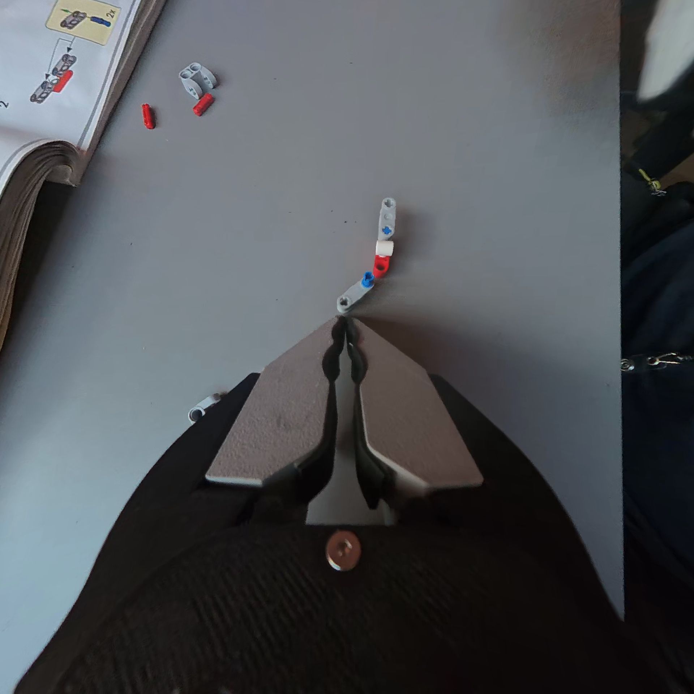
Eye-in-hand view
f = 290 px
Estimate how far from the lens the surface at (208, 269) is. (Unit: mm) ~159 mm
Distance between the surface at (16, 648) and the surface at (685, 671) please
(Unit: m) ~0.423 m
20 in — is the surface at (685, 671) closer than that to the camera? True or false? true
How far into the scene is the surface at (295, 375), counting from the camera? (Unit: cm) ~9.5 cm
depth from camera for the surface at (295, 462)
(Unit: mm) ~68 mm
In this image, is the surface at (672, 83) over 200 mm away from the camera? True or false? false
